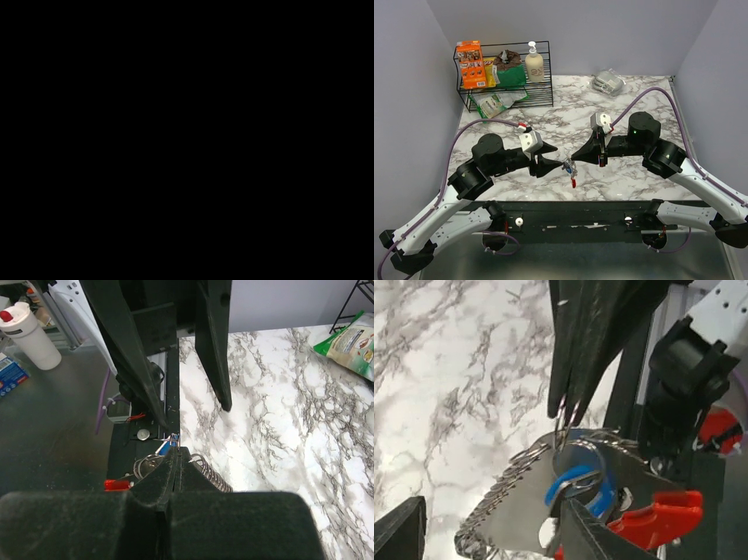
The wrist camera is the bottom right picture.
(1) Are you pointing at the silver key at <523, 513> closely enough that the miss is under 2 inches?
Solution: yep
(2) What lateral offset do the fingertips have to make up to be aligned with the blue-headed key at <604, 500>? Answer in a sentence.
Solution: It's 1.8 inches to the right.
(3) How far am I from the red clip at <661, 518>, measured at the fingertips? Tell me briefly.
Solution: 3.3 inches, roughly.
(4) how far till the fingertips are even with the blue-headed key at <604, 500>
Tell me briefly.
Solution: About 0.6 inches along the axis.
